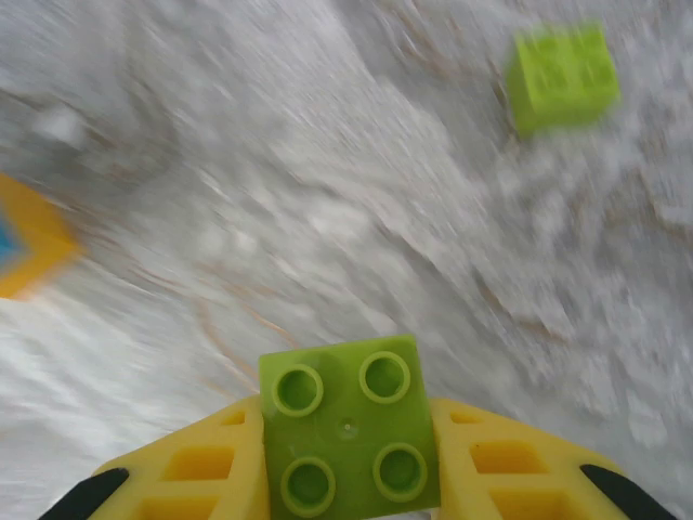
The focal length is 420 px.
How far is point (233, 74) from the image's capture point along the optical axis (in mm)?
187

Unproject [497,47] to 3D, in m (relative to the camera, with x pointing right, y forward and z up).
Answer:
(0.064, 0.180, 0.092)

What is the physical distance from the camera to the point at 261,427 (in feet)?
0.257

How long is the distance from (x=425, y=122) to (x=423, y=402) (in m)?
0.125

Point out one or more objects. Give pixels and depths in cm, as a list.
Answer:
- lime-green four-stud brick [347, 426]: 7.9 cm

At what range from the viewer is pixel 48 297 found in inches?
6.48

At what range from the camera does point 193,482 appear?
0.061 meters

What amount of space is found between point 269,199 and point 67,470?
0.120m

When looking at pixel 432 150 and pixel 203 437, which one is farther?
pixel 432 150

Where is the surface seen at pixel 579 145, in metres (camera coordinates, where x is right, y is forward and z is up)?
(0.091, 0.165, 0.045)

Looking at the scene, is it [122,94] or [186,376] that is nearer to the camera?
[186,376]

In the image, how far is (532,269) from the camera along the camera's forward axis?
6.04 inches

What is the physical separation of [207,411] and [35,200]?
109 mm

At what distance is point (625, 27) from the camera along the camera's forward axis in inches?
7.01

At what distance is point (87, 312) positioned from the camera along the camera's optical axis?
162 mm

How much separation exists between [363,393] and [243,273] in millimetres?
93

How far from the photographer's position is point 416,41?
0.184 meters

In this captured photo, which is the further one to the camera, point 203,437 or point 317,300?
point 317,300
